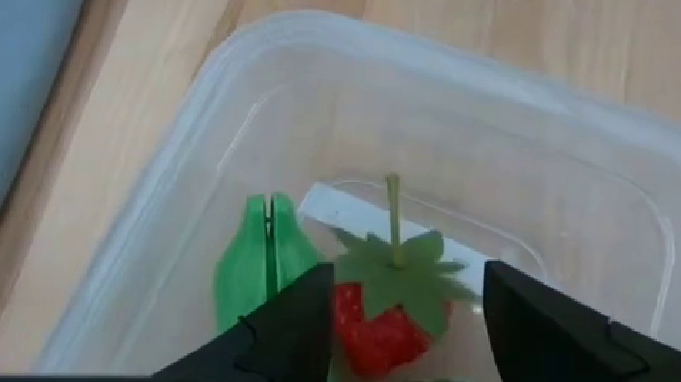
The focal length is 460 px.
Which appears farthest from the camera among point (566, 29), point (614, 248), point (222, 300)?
point (566, 29)

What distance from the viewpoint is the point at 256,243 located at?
0.114m

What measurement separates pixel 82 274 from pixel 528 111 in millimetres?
161

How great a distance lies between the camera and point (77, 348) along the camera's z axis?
5.97 inches

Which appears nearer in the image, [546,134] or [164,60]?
[546,134]

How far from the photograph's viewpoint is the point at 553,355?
0.071 meters

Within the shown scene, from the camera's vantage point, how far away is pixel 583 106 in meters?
0.152

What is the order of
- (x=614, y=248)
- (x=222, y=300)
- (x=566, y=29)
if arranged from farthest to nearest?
(x=566, y=29) → (x=614, y=248) → (x=222, y=300)

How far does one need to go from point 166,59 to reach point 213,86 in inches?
0.91

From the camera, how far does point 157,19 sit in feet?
0.607

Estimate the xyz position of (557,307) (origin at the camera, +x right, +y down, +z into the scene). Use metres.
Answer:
(0.037, 0.020, 0.077)

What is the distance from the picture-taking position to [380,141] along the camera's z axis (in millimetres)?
159

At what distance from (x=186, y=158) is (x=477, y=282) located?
108 mm

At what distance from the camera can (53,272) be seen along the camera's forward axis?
161 mm

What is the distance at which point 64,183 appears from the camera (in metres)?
0.171

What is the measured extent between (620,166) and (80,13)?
0.208 meters

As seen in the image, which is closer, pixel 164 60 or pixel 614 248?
pixel 614 248

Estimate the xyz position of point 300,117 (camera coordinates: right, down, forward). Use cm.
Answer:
(-1.4, -2.6, 16.6)

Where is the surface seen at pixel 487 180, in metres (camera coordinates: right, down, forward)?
(0.048, -0.003, 0.150)

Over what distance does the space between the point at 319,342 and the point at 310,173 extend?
0.082 metres

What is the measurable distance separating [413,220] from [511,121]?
0.048 meters

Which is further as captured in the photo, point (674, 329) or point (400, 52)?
point (400, 52)

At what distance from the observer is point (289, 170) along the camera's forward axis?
160 mm
